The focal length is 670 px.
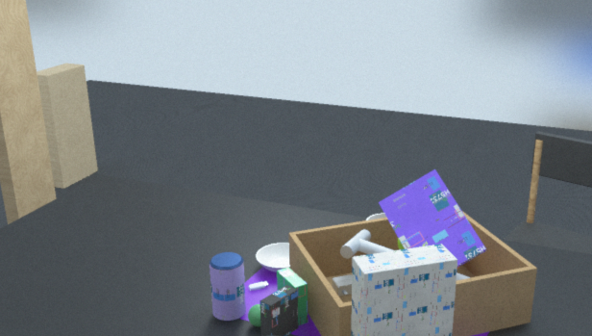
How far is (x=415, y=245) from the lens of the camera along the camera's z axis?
4.351 ft

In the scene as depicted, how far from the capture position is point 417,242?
1327mm

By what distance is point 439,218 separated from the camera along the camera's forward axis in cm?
133.0

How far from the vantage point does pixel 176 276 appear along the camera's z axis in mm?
1492

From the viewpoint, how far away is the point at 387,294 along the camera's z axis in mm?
1079

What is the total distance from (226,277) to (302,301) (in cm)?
15.3

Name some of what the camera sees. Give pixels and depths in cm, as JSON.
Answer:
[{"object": "charger", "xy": [342, 285], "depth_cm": 139.0}, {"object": "box", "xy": [280, 312], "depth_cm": 124.2}]

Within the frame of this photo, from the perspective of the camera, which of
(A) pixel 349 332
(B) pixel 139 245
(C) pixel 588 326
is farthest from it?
(B) pixel 139 245

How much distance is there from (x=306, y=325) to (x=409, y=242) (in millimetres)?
263

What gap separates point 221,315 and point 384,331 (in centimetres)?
36.2

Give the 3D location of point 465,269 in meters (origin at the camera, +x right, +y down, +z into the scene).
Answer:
(0.380, 0.226, 1.489)

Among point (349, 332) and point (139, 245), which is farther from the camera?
point (139, 245)

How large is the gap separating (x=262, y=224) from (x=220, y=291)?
1.457 ft

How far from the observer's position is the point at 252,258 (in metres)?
1.562

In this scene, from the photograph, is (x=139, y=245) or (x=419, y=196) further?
(x=139, y=245)

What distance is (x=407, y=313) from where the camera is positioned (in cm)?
110.3

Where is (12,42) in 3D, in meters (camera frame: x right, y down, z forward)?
(-0.959, -0.423, 2.290)

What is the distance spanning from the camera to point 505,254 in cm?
133.2
